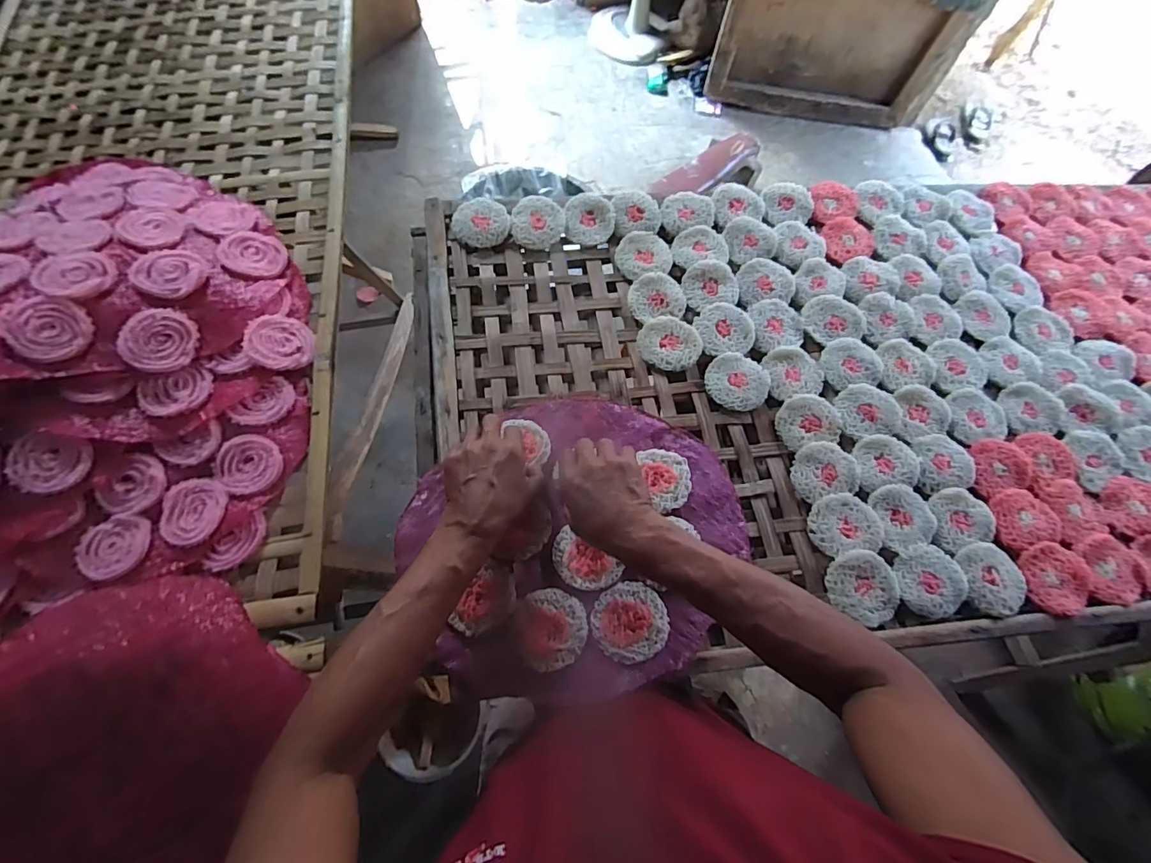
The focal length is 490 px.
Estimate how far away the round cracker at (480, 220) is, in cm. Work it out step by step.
Opposite edges: (450, 223), (511, 223)
True size ≈ 8.6 cm
Apparent size = 511 - 450 = 61 px
Depth = focal length × true size / apparent size = 490 × 8.6 / 61 = 69.1 cm
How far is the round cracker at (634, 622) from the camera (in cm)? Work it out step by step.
Opposite edges: (628, 580), (628, 665)
True size ≈ 9.0 cm
Apparent size = 665 - 580 = 85 px
Depth = focal length × true size / apparent size = 490 × 9.0 / 85 = 51.9 cm
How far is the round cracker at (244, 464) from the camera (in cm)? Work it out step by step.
Opposite edges: (212, 465), (284, 465)
True size ≈ 8.3 cm
Apparent size = 284 - 212 = 72 px
Depth = focal length × true size / apparent size = 490 × 8.3 / 72 = 56.5 cm
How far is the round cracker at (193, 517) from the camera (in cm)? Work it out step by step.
Opposite edges: (161, 503), (228, 503)
True size ≈ 7.4 cm
Apparent size = 228 - 161 = 67 px
Depth = focal length × true size / apparent size = 490 × 7.4 / 67 = 54.1 cm
